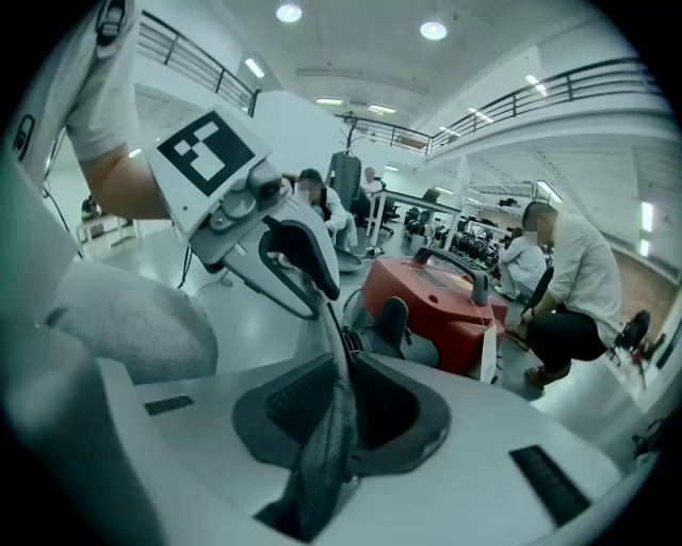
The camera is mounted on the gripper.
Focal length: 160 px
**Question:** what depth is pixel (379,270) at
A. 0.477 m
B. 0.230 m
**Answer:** B

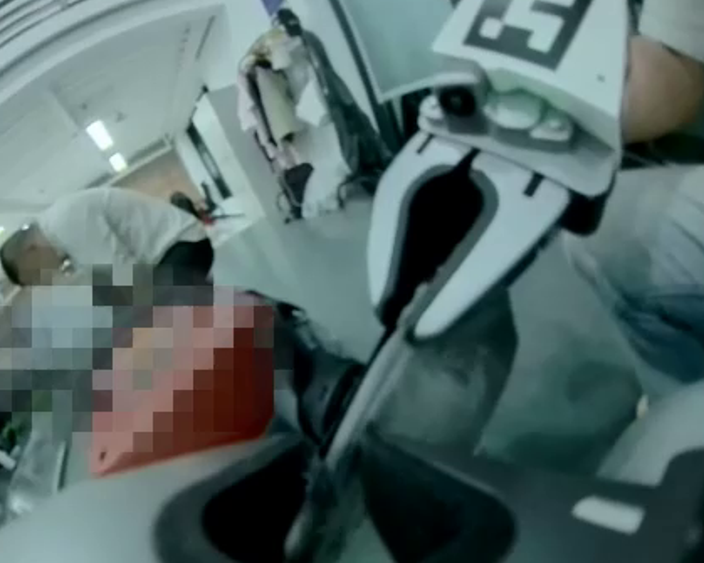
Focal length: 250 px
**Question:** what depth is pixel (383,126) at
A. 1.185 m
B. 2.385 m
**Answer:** B

